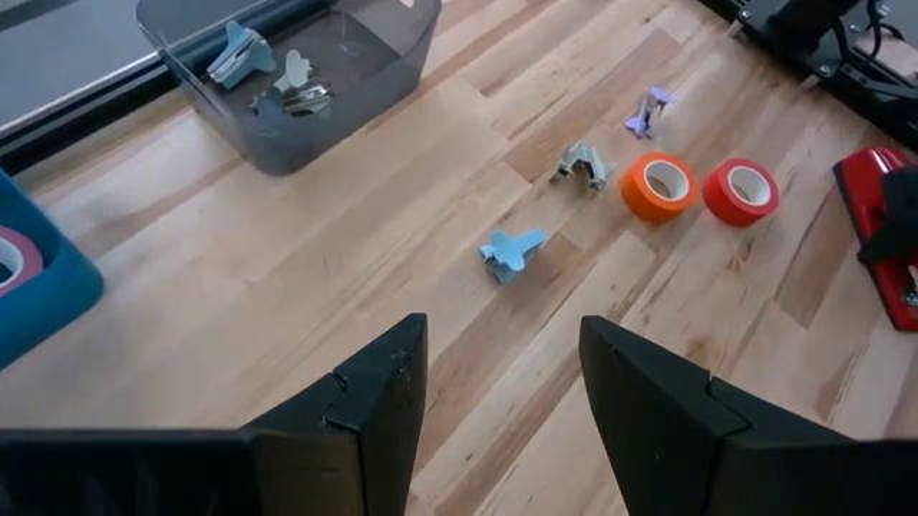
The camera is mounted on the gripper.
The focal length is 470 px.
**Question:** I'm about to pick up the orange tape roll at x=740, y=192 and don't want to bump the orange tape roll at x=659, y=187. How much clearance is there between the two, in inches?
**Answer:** 1.0

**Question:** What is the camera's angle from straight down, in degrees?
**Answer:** 26

